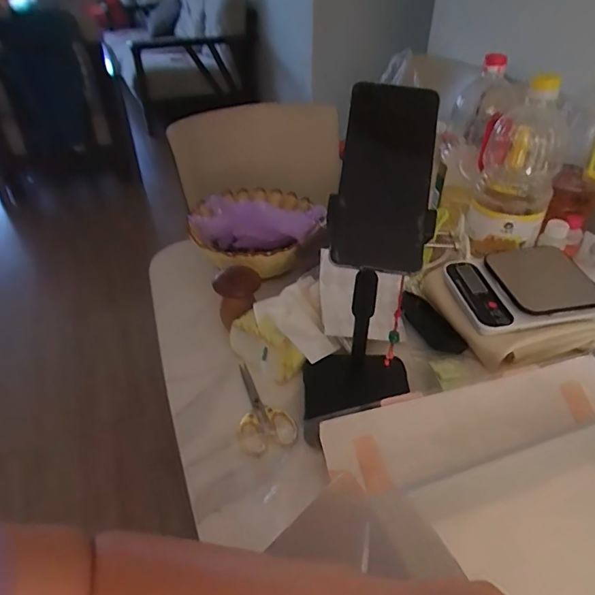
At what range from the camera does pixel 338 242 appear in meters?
0.388

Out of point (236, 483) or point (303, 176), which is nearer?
point (236, 483)

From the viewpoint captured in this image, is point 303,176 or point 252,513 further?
point 303,176

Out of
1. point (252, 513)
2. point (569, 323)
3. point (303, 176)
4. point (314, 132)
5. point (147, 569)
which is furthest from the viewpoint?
point (303, 176)

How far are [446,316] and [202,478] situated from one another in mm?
360

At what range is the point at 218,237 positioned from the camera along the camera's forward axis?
0.737 metres

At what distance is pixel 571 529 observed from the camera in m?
0.486

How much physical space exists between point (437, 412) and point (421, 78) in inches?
46.42

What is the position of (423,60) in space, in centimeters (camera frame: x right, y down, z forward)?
(35.7, -66.8, 134.8)

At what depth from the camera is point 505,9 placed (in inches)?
55.90

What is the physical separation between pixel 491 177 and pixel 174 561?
66.0cm

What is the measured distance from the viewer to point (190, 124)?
1.172 metres

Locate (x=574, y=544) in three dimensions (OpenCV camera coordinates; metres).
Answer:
(0.280, 0.249, 0.482)

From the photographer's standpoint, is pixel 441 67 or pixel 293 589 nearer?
pixel 293 589

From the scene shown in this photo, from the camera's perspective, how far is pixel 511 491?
17.59 inches

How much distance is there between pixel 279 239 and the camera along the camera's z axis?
710 millimetres

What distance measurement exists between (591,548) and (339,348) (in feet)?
1.074

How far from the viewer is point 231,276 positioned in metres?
0.610

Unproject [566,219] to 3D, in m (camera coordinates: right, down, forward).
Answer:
(0.399, -0.116, 0.708)

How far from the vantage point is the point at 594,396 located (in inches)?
20.44

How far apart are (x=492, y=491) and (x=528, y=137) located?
443 millimetres

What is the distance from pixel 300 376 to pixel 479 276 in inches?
10.91

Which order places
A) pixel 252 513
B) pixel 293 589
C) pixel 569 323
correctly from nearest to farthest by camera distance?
pixel 293 589, pixel 252 513, pixel 569 323
